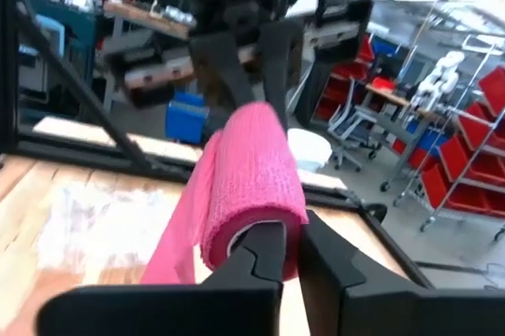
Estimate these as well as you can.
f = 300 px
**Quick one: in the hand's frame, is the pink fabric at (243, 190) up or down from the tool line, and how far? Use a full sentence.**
In the gripper frame, the pink fabric's up/down displacement from the approach line is 1.7 centimetres up.

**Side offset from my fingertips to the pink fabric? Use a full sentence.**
The left/right gap between the gripper fingers and the pink fabric measures 1.6 centimetres to the left.

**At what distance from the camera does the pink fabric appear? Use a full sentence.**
The depth of the pink fabric is 9.2 centimetres.

